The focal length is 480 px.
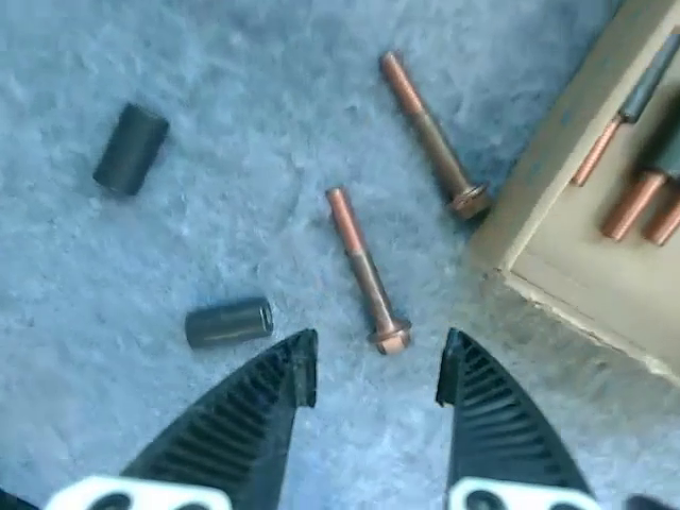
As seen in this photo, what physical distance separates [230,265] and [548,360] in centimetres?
15.1

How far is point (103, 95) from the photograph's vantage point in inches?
7.83

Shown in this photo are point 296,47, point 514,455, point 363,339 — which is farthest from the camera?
point 363,339

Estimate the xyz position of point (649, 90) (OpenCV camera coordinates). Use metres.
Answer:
(0.114, -0.063, 0.184)

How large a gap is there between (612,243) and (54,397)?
26.0 cm

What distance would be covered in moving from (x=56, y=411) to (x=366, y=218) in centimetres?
16.8

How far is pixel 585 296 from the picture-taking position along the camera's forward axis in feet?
0.70

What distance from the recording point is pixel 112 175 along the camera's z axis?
0.626ft

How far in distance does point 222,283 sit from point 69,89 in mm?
101

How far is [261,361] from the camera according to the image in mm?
115

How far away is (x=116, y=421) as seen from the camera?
0.730 ft

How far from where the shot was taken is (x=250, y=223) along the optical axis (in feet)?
0.68

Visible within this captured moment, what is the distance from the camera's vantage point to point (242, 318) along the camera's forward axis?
20.3cm

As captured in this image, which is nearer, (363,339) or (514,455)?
(514,455)

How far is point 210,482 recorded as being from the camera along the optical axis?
3.12 inches

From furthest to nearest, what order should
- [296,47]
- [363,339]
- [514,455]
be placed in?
[363,339] → [296,47] → [514,455]

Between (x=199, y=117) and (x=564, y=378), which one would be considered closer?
(x=199, y=117)

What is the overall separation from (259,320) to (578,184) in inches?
5.67

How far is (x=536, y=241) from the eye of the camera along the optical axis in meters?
0.21

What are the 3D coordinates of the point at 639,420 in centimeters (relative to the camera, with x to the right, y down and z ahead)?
(13.4, 7.7, 22.4)

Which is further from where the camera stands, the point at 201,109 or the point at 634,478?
the point at 634,478

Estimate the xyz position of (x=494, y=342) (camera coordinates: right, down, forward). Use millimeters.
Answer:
(64, 40, 219)

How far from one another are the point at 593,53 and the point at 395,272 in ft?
0.40
